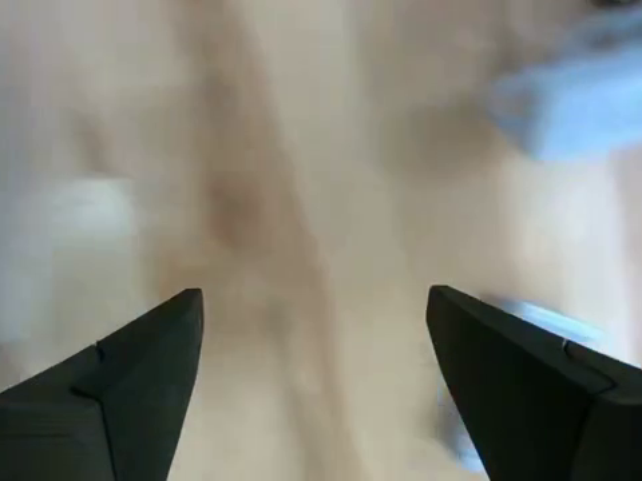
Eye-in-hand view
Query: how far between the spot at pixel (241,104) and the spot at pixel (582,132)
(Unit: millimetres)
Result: approx. 109 millimetres
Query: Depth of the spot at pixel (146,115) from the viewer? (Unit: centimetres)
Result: approx. 14.4 centimetres
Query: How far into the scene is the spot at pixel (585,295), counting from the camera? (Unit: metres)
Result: approx. 0.189 metres
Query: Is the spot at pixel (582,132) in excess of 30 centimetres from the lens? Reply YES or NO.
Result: NO
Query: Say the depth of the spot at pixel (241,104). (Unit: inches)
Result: approx. 6.0 inches
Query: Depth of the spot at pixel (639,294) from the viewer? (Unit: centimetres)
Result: approx. 19.5 centimetres
